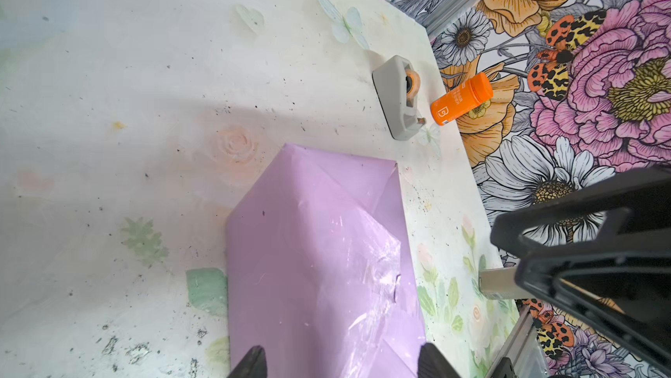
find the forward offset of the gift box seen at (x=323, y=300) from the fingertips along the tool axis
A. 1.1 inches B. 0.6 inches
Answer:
A.
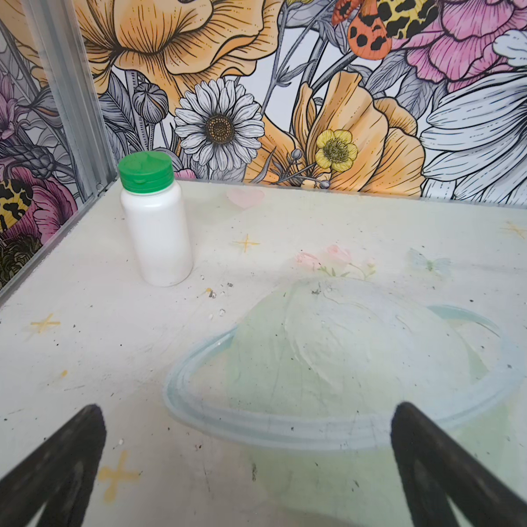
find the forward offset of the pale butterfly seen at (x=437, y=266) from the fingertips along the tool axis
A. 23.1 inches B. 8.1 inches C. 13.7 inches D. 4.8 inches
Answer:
B.
